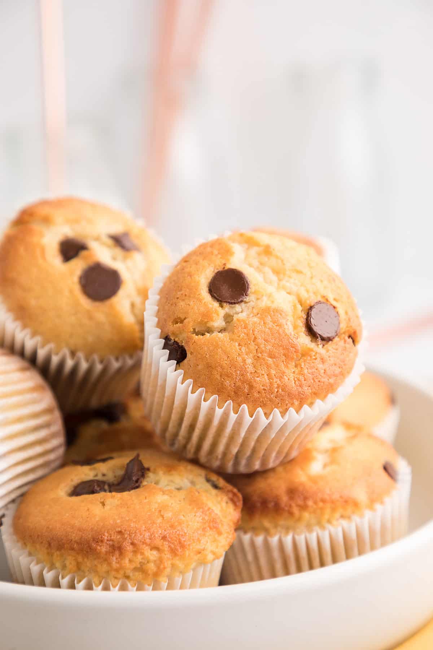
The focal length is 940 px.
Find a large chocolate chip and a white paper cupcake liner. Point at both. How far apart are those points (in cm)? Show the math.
Large chocolate chip: at (121, 486), depth ~ 27.3 cm
White paper cupcake liner: at (217, 422), depth ~ 27.3 cm
Offset across the image ~ 3.3 cm
Depth offset = 27.3 - 27.3 = 0.0 cm
Distance = sqrt(offset across the image**2 + depth offset**2) = sqrt(3.3**2 + 0.0**2) = 3.3 cm
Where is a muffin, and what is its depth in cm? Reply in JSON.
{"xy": [246, 350], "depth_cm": 27.0}
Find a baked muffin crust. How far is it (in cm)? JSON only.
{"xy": [130, 519], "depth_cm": 25.8}
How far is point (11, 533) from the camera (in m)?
0.271
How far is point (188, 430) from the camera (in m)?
0.287
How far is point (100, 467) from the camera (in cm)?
28.5
